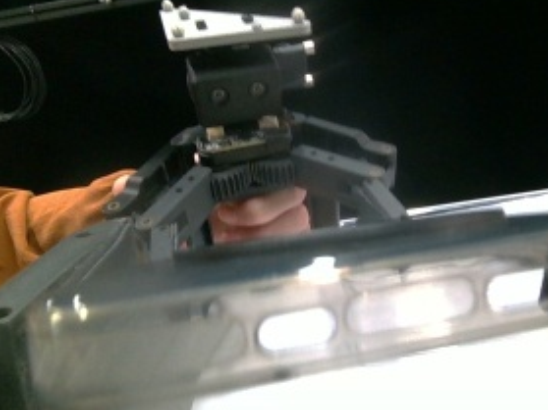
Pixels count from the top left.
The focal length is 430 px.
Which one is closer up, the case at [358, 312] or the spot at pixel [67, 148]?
case at [358, 312]

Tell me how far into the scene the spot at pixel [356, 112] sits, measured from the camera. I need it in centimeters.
114

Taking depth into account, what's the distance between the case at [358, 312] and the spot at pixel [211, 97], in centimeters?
17

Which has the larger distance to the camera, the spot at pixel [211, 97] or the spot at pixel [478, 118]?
spot at pixel [478, 118]

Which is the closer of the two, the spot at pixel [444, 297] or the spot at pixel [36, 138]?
spot at pixel [444, 297]

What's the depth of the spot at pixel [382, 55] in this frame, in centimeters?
109

